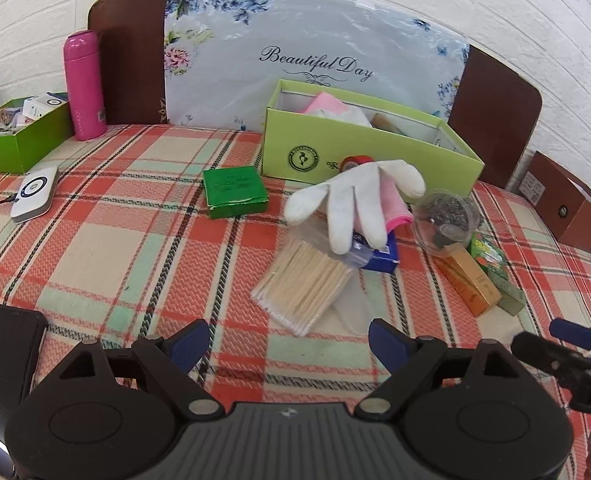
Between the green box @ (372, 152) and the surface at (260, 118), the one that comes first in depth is the green box @ (372, 152).
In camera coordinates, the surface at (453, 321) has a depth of 9 inches.
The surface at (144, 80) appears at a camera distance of 15 inches.
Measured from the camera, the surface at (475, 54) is 13 inches away.
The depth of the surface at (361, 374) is 7 inches.
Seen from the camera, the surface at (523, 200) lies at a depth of 19 inches.
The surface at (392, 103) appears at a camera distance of 16 inches.
